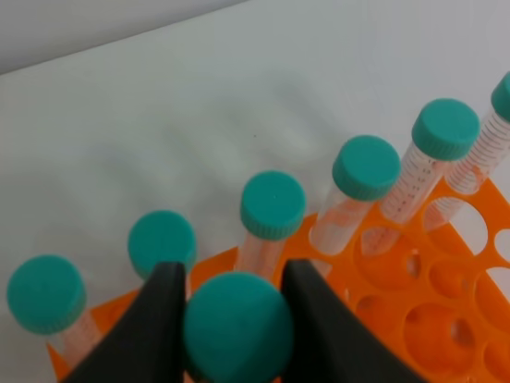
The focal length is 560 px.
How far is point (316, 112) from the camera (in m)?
0.33
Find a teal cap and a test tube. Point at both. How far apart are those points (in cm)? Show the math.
Teal cap: at (237, 318), depth ≈ 9.6 cm
Test tube: at (273, 200), depth ≈ 17.6 cm
Gap in the image plane ≈ 2.0 cm
Depth gap = 17.6 - 9.6 = 8.0 cm
Straight-line distance = √(gap in the image plane² + depth gap²) = √(2.0² + 8.0²) = 8.2 cm
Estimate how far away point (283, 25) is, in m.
0.37
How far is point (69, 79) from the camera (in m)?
0.34
